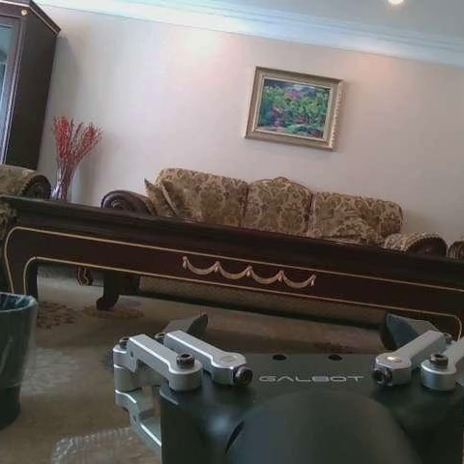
will need to grip the framed painting, how wide is it
Report lengths in meters.
Approx. 0.78 meters
At what distance from the camera does the framed painting appear, in meters?
Approx. 3.37 meters
